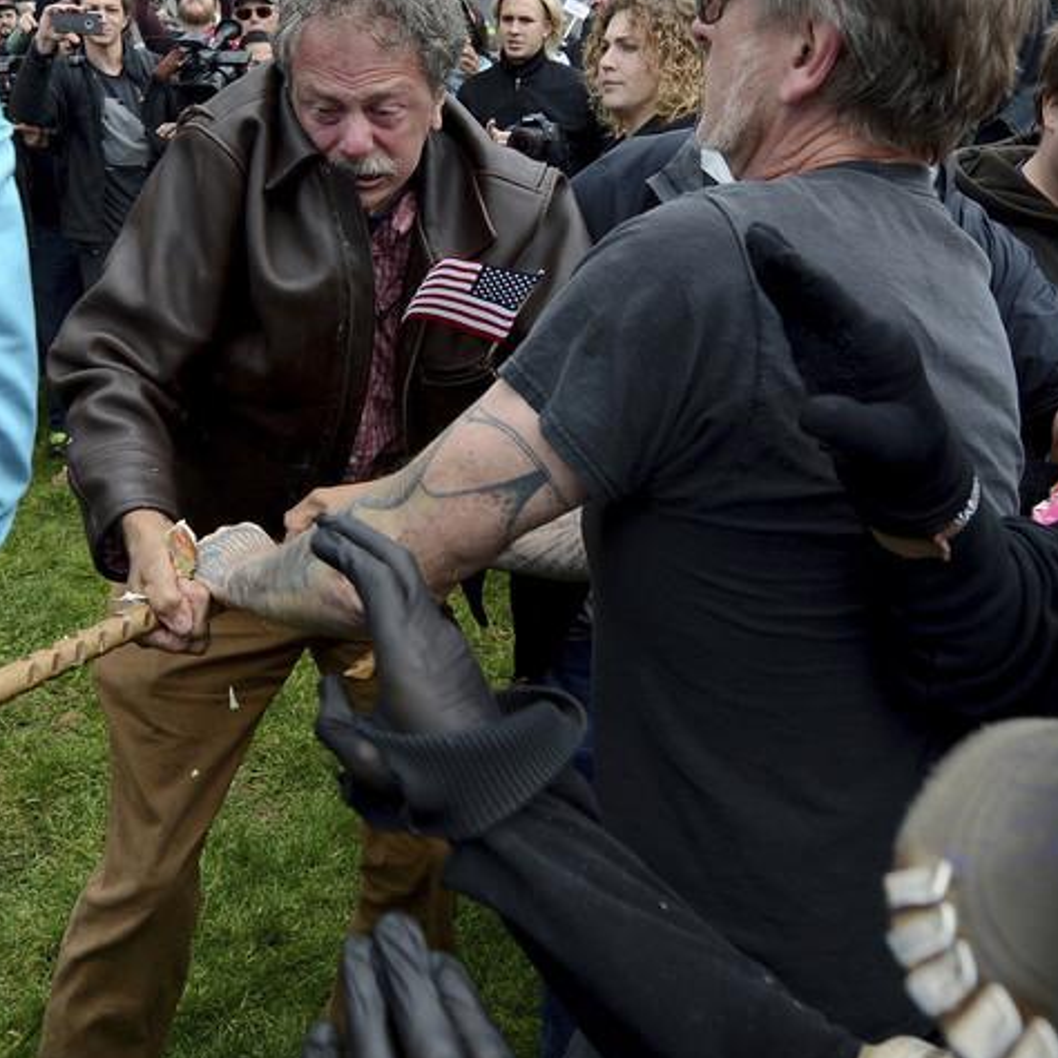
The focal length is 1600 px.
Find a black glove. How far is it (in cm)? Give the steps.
Pixel: (867, 398)
Endpoints: (760, 224), (940, 530)
Apparent span = √((940 − 760)² + (530 − 224)²) = 355 px
True span ≈ 23.1 cm
Distance from the camera = focal length × true span / apparent span = 1600 × 23.1 / 355 = 104.1 cm
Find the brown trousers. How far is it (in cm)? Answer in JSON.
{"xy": [161, 893], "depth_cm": 170.0}
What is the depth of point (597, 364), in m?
1.100
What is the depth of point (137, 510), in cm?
164.4
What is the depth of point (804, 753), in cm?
113.7
